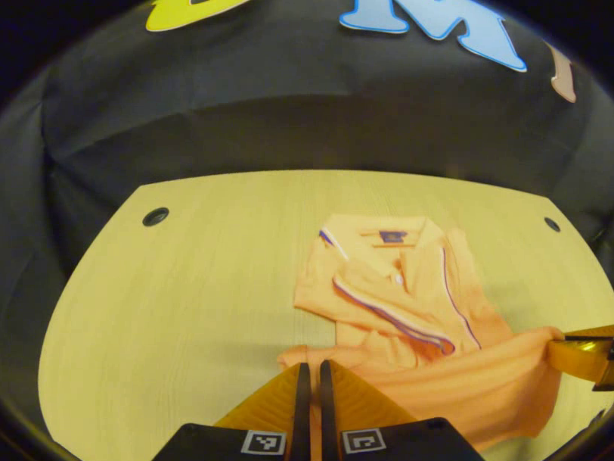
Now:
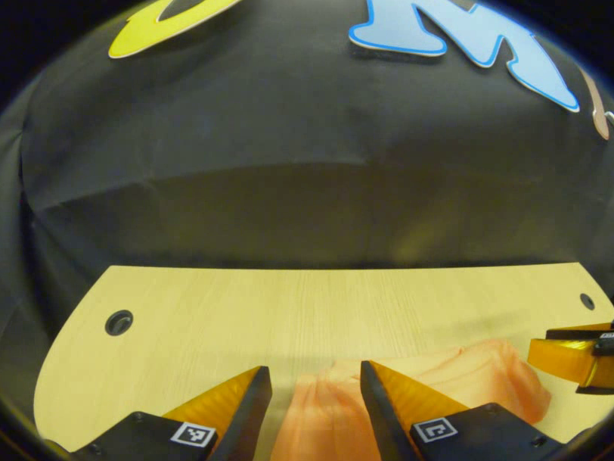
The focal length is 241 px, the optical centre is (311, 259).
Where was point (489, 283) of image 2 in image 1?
[454, 190]
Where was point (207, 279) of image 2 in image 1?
[232, 182]
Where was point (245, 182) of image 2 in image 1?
[266, 109]
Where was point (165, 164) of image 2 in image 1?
[204, 99]
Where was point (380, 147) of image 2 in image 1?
[361, 87]
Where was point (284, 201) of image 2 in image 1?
[294, 122]
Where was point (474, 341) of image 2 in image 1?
[437, 220]
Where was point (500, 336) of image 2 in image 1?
[460, 221]
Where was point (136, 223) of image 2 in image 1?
[173, 146]
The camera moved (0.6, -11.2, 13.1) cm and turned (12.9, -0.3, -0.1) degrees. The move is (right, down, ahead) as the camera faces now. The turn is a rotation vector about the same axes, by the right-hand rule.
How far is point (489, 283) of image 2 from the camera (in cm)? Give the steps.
Same point in image 1: (454, 190)
Lens distortion: too large to triangulate
Depth by eye ≈ 33.3 cm
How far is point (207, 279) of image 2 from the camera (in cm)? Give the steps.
Same point in image 1: (232, 182)
Lens distortion: too large to triangulate
Depth by eye ≈ 36.7 cm
